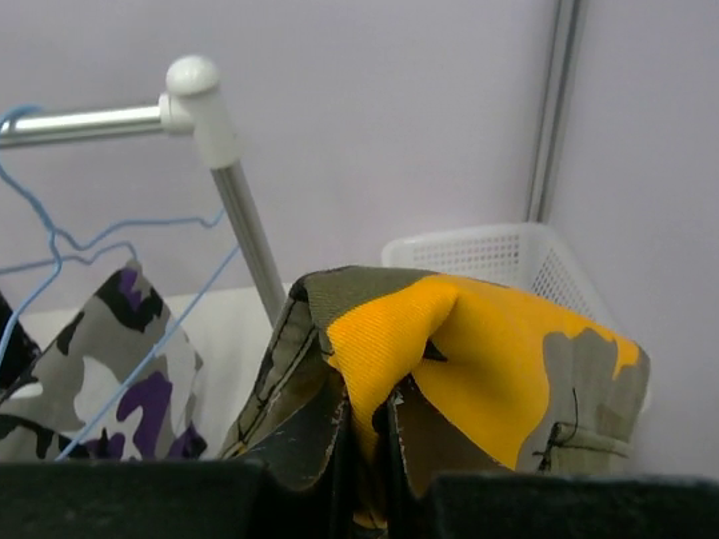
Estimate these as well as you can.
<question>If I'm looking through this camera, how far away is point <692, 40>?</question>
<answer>It's roughly 0.447 meters from the lens.</answer>
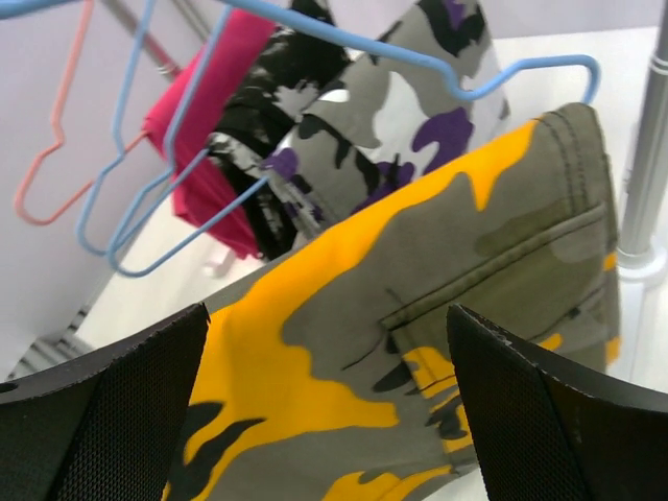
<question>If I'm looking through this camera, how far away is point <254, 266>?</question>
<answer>It's roughly 0.631 meters from the lens.</answer>
